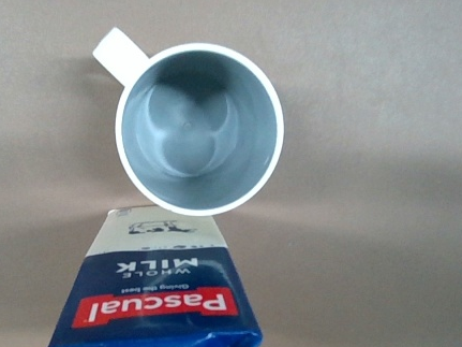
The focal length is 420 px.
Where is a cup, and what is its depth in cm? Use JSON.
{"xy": [199, 121], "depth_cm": 28.8}
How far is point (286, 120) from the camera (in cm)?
29.2
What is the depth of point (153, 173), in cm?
26.1
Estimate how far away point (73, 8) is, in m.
0.27
